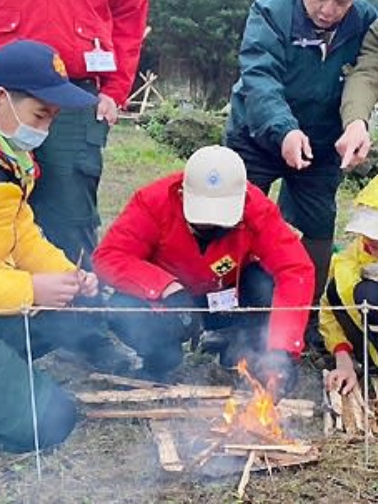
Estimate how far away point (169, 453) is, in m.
3.455
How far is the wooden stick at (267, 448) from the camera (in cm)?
352.0
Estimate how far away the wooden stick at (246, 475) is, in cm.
338.2
